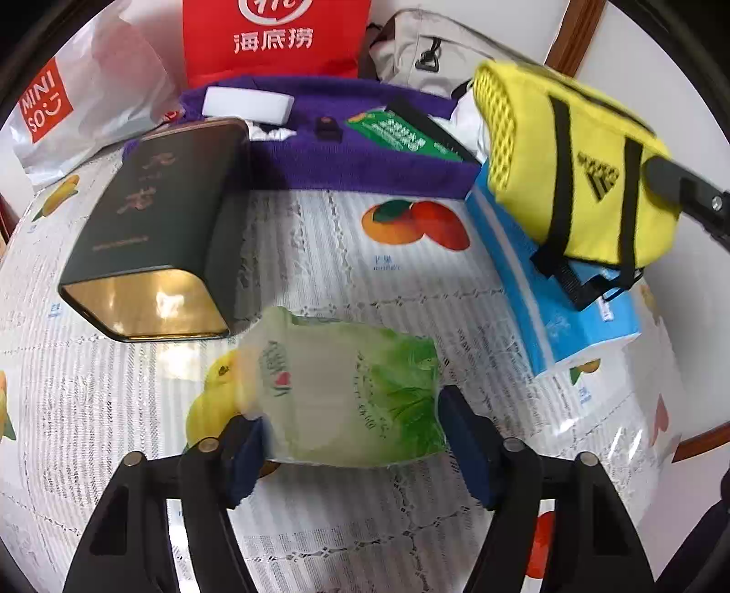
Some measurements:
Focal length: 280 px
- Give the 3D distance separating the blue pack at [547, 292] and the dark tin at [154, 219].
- 197mm.
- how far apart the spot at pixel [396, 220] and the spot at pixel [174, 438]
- 191mm.
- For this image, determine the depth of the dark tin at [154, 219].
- 82mm.
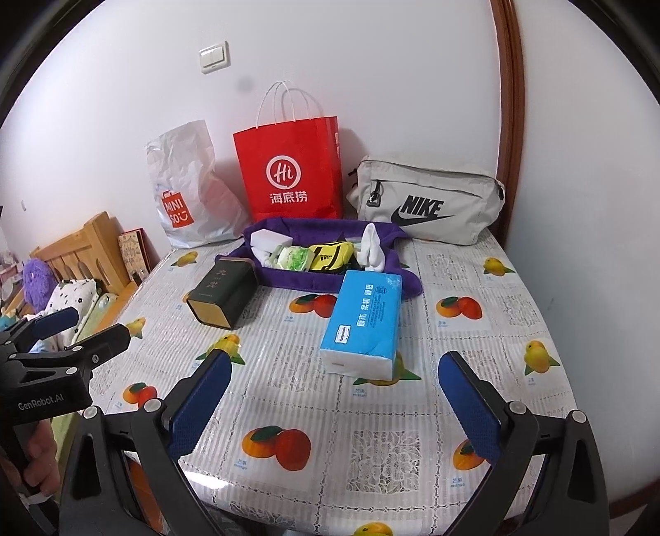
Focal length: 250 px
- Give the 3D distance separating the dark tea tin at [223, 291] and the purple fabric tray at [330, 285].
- 182mm.
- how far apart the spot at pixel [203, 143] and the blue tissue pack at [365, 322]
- 535mm.
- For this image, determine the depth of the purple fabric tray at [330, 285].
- 441mm.
